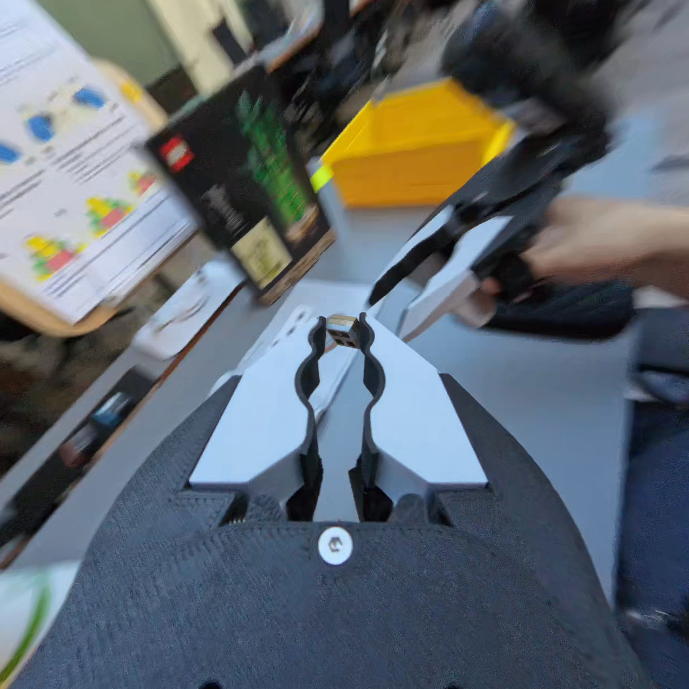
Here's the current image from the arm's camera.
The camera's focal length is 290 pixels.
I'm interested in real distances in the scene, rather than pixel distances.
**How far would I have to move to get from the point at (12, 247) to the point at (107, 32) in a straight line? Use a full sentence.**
Measured in 3D, the distance from the point at (12, 247) to the point at (107, 32) is 459.7 centimeters.

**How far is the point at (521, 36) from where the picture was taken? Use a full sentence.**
From the viewpoint of this photo, the point at (521, 36) is 14.8 centimeters away.

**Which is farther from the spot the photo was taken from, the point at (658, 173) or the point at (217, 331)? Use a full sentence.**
In this photo, of the point at (658, 173) and the point at (217, 331), the more distant one is the point at (658, 173).

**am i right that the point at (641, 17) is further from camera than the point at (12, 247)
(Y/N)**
Y

